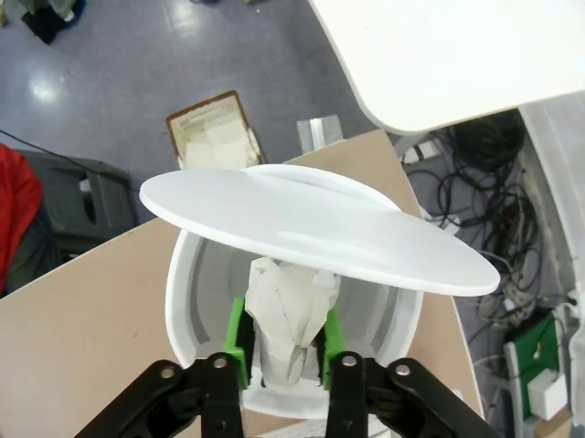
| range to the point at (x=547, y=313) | 105.4 cm |
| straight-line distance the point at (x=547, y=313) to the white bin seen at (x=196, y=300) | 144.9 cm |
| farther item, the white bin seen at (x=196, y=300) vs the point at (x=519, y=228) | the point at (x=519, y=228) |
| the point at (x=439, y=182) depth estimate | 116.3 cm |
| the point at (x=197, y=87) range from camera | 121.6 cm |
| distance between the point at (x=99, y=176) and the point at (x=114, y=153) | 31.4 cm |
